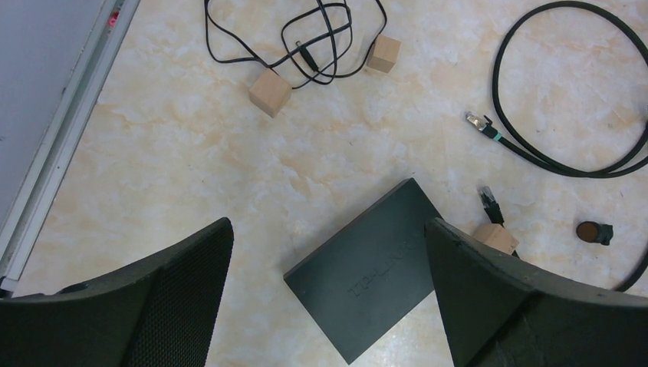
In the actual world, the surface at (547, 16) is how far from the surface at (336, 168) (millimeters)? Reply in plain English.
Somewhere around 329 mm.
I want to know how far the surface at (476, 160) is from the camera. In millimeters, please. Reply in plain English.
It's 366 mm away.
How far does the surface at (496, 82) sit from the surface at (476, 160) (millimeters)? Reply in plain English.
About 94 mm apart.
